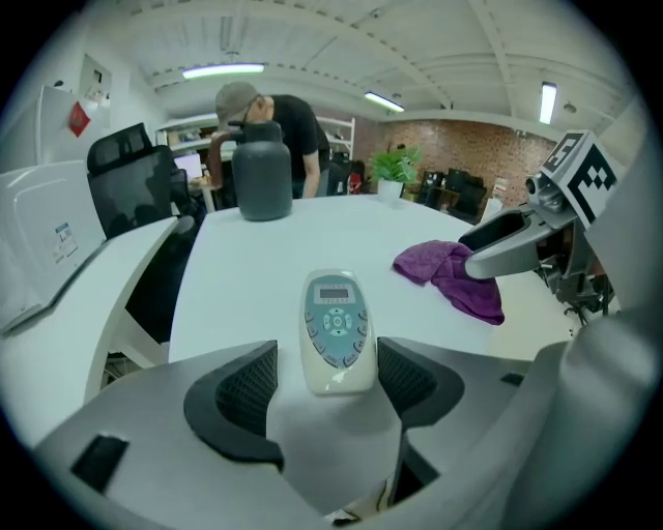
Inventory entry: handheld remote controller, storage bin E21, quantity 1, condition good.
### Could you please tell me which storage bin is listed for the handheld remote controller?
The handheld remote controller is listed in storage bin E21.

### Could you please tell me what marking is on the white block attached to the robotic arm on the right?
Black-and-white square marker patterns

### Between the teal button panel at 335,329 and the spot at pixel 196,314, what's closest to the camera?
the teal button panel at 335,329

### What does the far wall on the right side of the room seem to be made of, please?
The far wall seems to be made of brick.

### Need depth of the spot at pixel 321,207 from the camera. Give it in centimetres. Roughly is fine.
approximately 45cm

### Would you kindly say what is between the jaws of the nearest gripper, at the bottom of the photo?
A pale handheld remote with a small display and buttons is between the jaws.

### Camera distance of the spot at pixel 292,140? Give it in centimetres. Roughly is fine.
approximately 63cm

